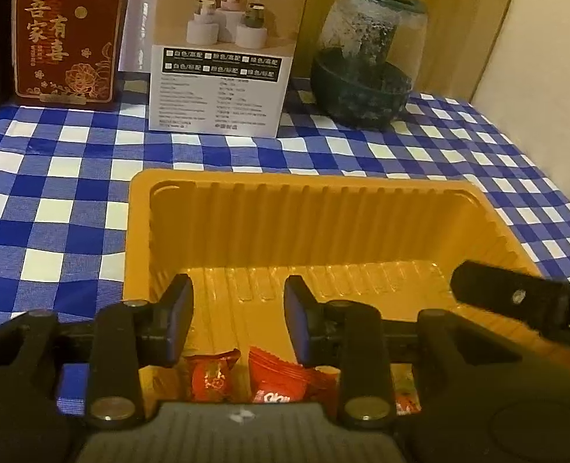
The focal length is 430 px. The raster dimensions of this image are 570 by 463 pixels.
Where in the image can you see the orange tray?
(310,198)

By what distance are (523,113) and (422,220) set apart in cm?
40.9

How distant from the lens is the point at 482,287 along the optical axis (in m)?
0.174

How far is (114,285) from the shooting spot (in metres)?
0.269

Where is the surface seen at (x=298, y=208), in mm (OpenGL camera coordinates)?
(9, 16, -302)

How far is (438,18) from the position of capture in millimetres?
565

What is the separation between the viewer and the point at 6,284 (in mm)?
241

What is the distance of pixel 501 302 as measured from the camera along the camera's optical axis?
0.539ft

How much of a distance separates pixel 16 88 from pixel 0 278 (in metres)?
0.236

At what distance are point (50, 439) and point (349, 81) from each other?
1.542 ft

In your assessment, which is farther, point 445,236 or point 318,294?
point 445,236

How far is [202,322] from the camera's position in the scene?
273 mm

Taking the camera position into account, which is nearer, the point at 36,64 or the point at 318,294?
the point at 318,294

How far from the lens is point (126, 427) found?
5.8cm

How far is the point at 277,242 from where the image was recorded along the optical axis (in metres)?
0.313

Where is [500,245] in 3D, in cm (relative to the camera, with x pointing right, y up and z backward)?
(16.7, -1.5, -30.7)

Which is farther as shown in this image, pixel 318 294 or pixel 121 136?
pixel 121 136

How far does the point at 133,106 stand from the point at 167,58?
9.6 centimetres
